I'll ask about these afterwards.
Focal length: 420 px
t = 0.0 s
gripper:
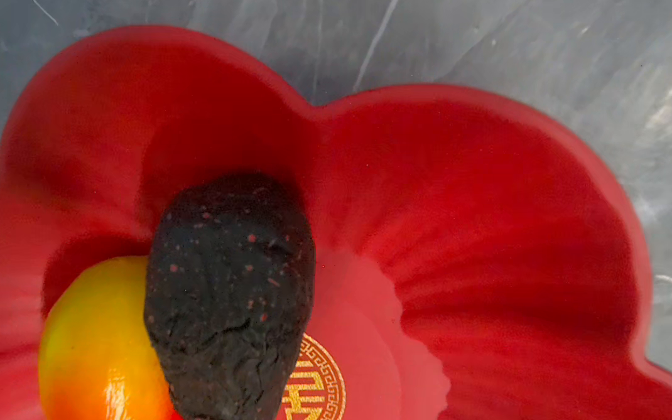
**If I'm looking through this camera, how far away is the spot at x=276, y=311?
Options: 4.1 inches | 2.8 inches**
4.1 inches

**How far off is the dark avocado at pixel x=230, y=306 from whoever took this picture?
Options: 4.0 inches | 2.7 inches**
4.0 inches

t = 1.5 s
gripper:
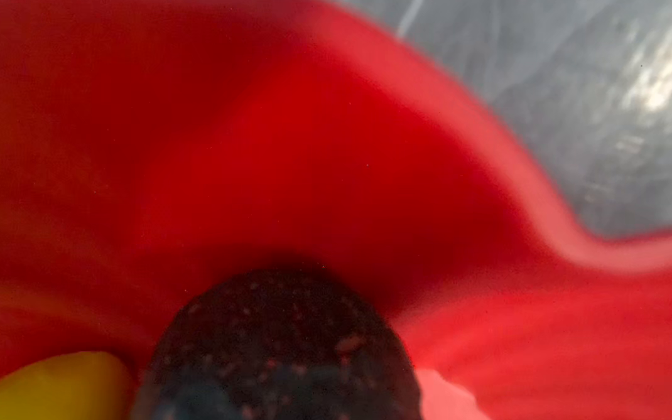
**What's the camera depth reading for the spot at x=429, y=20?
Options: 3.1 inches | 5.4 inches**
3.1 inches

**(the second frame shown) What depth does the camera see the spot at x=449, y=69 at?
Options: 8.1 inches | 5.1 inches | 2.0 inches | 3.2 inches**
3.2 inches

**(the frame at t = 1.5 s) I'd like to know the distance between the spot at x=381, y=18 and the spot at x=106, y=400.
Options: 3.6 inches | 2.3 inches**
3.6 inches

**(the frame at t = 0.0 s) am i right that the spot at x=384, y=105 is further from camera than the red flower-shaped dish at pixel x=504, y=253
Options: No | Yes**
No

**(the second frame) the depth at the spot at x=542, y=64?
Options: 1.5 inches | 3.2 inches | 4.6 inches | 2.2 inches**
3.2 inches

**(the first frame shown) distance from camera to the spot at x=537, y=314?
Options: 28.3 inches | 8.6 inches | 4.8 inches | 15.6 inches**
4.8 inches

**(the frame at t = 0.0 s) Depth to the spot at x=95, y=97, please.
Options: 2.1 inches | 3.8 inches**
3.8 inches

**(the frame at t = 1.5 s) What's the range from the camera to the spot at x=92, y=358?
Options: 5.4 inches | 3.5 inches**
3.5 inches

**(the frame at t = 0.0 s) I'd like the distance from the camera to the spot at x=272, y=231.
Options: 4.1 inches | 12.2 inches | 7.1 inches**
4.1 inches

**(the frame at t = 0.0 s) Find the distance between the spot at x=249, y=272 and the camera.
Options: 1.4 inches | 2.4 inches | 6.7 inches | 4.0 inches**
4.0 inches

